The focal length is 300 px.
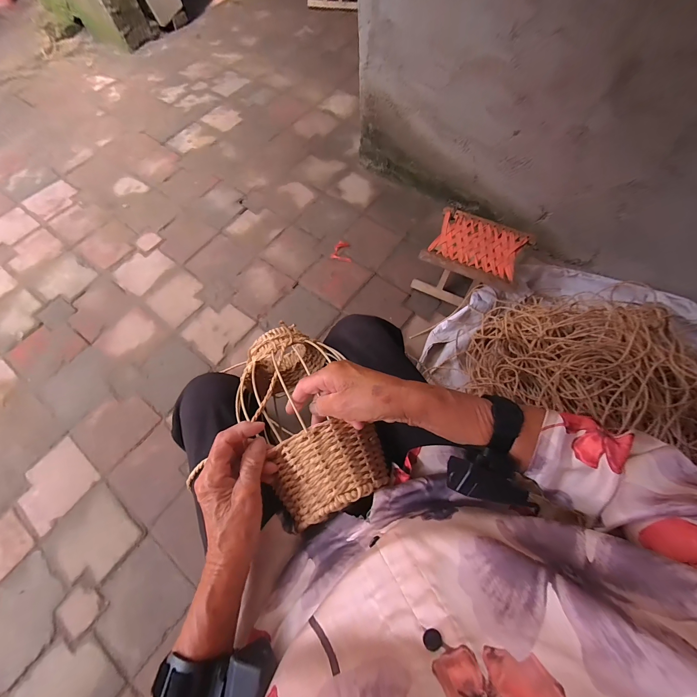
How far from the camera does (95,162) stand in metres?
1.41

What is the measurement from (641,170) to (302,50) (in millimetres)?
1854

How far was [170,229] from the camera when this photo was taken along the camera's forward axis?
1.25 meters

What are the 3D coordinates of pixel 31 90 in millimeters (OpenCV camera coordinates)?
(-1742, -1418, 1670)

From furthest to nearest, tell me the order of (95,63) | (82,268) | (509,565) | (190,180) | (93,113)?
(95,63) → (93,113) → (190,180) → (82,268) → (509,565)

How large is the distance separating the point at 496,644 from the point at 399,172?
1.41 metres

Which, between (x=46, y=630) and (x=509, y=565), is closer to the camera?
(x=509, y=565)

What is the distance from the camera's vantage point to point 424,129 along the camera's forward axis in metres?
1.05

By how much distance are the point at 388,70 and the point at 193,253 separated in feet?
3.03

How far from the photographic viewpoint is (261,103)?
1.56 metres

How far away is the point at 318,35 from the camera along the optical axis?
180.7cm

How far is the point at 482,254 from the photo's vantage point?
0.92 meters

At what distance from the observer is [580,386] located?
30.88 inches

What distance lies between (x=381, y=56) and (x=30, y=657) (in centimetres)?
184.7

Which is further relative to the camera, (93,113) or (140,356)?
(93,113)

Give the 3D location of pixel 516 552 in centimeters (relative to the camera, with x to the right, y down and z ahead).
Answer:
(12.2, 14.8, 22.1)

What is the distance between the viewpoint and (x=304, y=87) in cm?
164.2

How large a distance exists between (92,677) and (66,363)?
0.86 metres

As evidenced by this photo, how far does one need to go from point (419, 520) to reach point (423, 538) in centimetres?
2.2

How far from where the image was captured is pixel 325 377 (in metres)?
0.31

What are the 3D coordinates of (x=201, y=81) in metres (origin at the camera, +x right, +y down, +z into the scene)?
(-0.796, -1.445, 1.645)

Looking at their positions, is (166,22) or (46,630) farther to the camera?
(166,22)

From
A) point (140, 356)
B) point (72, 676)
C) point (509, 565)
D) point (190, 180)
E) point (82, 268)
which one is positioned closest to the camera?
point (509, 565)
